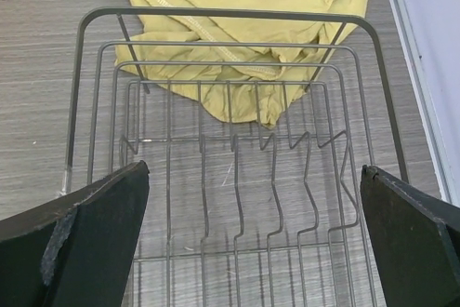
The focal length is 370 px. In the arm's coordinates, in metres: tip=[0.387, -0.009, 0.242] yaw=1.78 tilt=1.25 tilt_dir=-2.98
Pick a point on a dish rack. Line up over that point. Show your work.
Dish rack: pixel (253, 262)
Spot straight below the gripper: (224, 232)
Gap right in the image ≈ 0.029 m
Gap up in the image ≈ -0.029 m
Image right, in the arm's axes = (cos(yaw), sin(yaw)) = (cos(1.78), sin(1.78)) = (-0.208, 0.978)
Image up, in the arm's axes = (-sin(yaw), cos(yaw)) = (-0.978, -0.208)
Move = gap right × image right + gap up × image up = 0.029 × (-0.208, 0.978) + (-0.029) × (-0.978, -0.208) = (0.022, 0.034) m
Target = tip + move = (0.387, -0.009) + (0.022, 0.034) = (0.409, 0.025) m
Distance to move = √(0.022² + 0.034²) = 0.040 m
Lined up already (within 0.02 m)? 0.040 ≥ 0.02, so no
